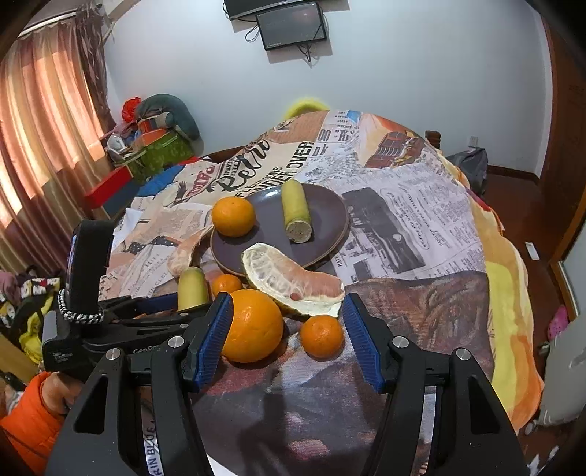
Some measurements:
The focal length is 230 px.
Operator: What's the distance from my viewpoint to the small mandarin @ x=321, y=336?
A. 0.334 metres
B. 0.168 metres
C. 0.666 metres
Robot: B.
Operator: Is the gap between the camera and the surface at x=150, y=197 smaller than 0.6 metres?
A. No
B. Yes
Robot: A.
